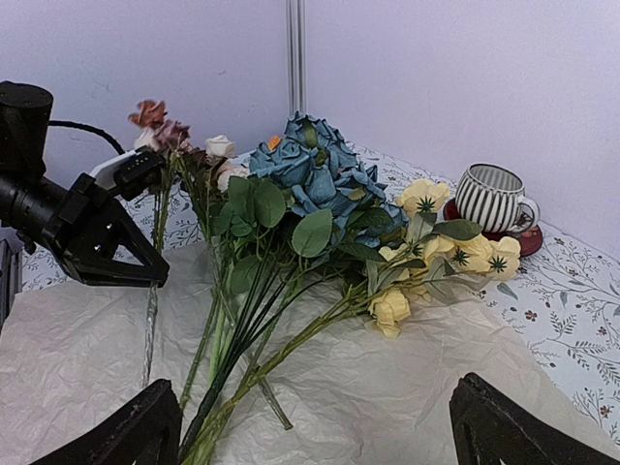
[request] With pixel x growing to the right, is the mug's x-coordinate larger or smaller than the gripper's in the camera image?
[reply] Larger.
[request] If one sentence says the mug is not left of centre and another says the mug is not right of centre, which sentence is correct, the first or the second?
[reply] The first.
